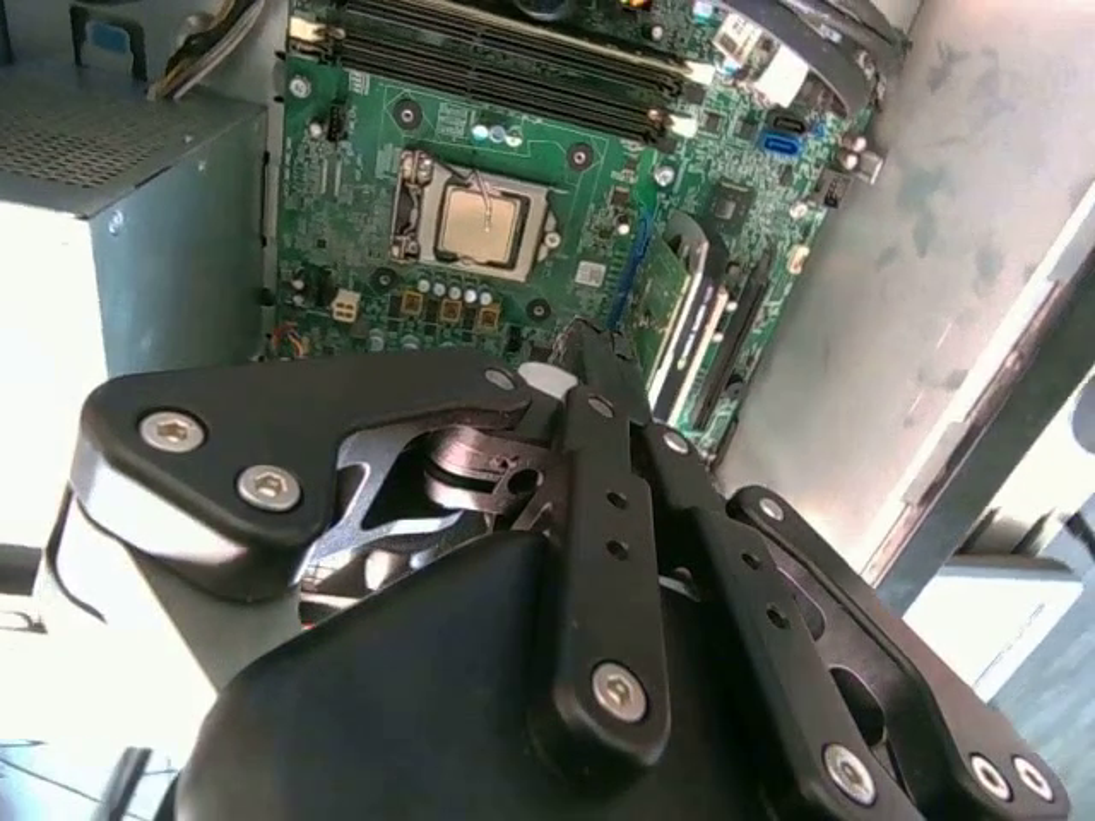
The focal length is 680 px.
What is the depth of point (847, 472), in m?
0.28
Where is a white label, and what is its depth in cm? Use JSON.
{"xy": [591, 272], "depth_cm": 32.5}
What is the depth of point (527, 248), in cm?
31.2
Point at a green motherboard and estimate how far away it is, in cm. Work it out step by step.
Position in the image: (416, 187)
Opposite edges: (283, 172), (792, 286)
Apparent size = sqrt((792 - 283)^2 + (286 - 172)^2) = 522 px
Physical size: about 24.3 cm
Depth = focal length * physical size / apparent size = 680 * 24.3 / 522 = 31.7 cm
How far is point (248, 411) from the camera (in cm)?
8.2
